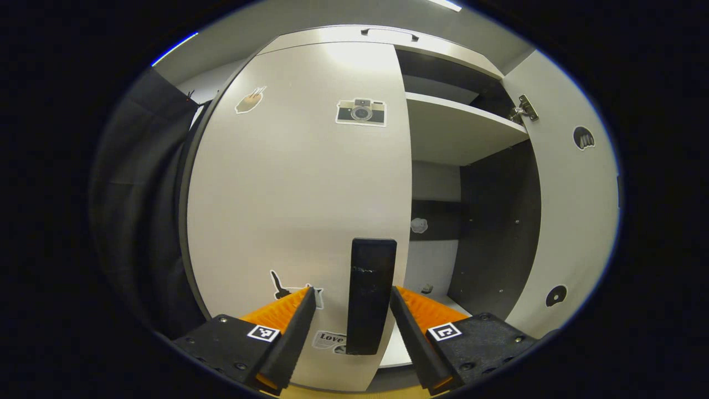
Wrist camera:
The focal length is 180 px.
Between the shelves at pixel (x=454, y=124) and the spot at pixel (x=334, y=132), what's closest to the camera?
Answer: spot at pixel (x=334, y=132)
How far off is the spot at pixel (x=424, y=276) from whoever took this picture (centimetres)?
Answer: 45.4
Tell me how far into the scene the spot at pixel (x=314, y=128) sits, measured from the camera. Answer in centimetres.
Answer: 15.9
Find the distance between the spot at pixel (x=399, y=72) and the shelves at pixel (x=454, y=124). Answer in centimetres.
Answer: 12.8
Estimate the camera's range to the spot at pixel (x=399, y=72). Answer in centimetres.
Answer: 16.5
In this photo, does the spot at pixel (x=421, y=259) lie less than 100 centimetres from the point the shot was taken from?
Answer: yes
